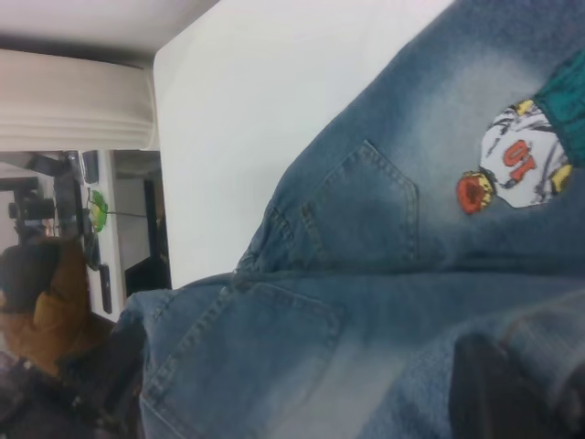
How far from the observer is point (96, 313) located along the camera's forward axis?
195.5 centimetres

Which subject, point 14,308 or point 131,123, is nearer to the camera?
point 131,123

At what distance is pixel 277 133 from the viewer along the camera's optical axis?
610 mm

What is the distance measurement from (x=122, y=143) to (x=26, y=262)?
3.689 ft

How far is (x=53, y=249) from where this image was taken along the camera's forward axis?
200.0 cm

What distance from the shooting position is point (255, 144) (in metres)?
0.652

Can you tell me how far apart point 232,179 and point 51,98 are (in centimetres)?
41.0

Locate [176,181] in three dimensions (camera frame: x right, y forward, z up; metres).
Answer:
(-0.172, 0.866, 0.066)

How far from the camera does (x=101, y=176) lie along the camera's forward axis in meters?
1.743

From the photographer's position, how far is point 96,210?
1.821m

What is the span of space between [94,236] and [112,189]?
24.9 cm

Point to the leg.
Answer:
(539, 339)

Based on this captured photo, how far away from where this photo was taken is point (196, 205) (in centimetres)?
81.3

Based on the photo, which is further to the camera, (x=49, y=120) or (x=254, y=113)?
(x=49, y=120)

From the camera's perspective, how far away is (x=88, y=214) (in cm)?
190.3

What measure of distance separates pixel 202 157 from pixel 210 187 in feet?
0.153

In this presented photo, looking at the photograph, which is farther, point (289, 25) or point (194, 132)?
point (194, 132)

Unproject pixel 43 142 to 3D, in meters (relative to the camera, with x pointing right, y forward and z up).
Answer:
(-0.420, 0.965, 0.141)
